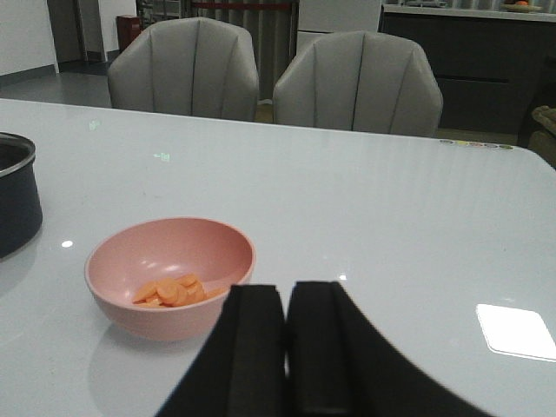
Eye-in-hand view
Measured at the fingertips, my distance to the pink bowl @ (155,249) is 0.315 m.
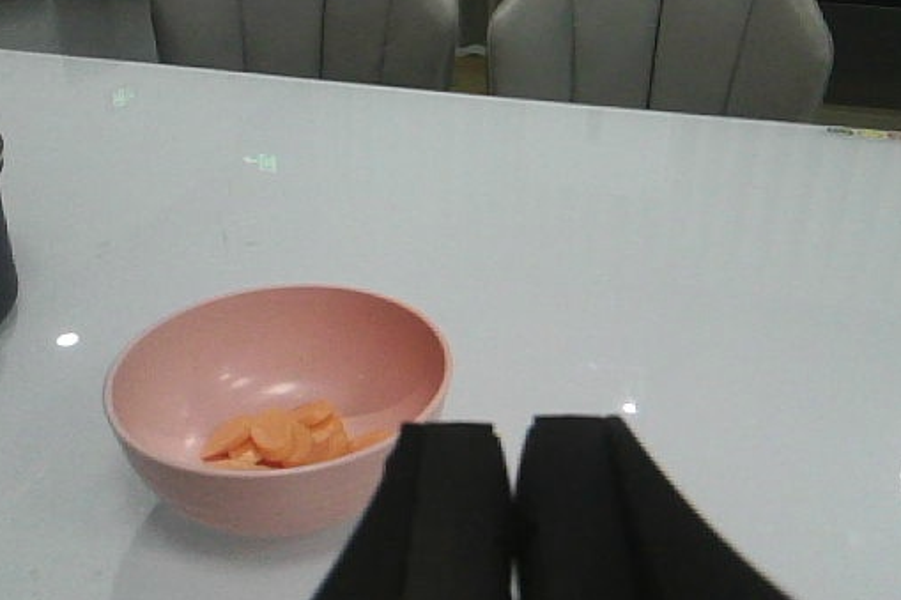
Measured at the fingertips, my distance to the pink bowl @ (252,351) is 0.316 m.
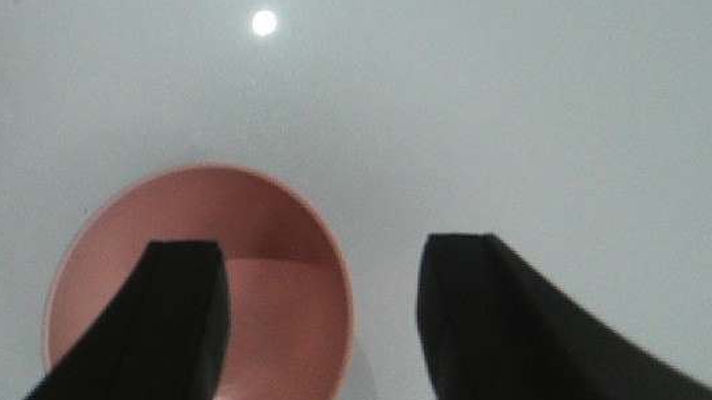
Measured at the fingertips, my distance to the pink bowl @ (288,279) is 0.202 m.
